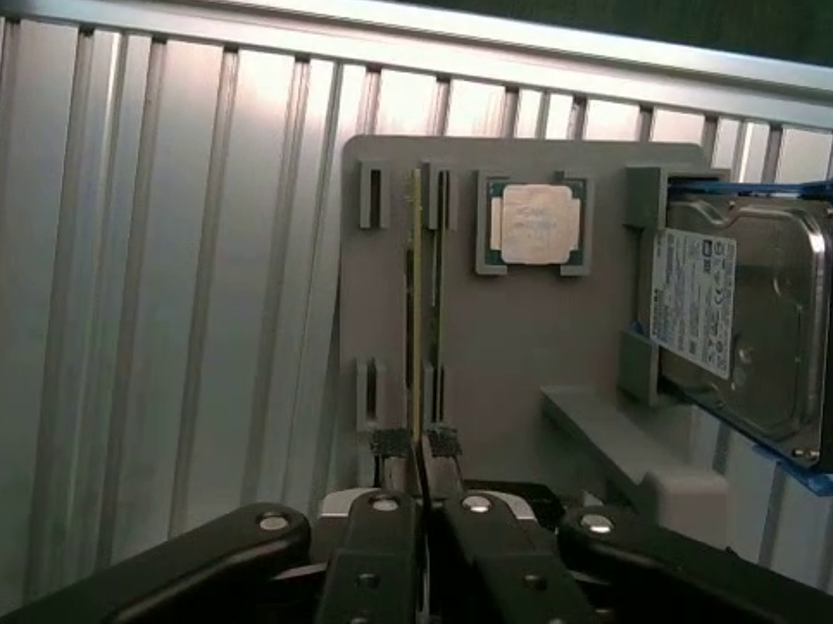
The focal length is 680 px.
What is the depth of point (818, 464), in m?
0.25
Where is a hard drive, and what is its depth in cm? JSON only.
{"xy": [764, 340], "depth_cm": 27.2}
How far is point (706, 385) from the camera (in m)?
0.32
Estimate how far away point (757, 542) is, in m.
0.41
